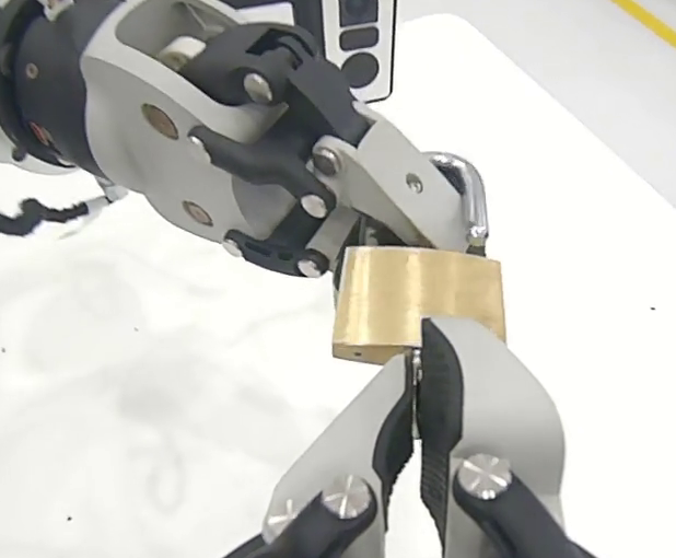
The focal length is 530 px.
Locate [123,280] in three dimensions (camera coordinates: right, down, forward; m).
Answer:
(-0.162, 0.001, 0.420)

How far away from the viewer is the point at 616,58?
201.6 cm

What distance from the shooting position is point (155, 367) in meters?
0.374

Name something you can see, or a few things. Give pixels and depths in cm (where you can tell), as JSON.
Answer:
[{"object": "brass lock", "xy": [418, 302], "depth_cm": 13.6}, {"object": "key", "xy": [418, 399]}]

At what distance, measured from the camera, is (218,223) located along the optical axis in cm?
18.8

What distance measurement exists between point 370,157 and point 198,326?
277 mm

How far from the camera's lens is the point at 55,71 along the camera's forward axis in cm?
17.0

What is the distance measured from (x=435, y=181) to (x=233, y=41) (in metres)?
0.066

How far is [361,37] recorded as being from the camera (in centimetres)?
23.1

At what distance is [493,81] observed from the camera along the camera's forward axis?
1.803 ft

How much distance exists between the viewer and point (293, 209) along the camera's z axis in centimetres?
17.9

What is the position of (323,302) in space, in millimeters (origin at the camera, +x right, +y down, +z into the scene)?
(-7, 17, 397)

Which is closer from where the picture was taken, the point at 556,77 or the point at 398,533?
the point at 398,533

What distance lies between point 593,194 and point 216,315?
34.0 centimetres

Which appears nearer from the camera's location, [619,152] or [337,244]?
[337,244]

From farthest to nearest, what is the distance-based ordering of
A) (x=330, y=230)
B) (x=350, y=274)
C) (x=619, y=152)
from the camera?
1. (x=619, y=152)
2. (x=330, y=230)
3. (x=350, y=274)

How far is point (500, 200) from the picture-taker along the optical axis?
17.90 inches

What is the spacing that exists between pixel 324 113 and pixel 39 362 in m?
0.334
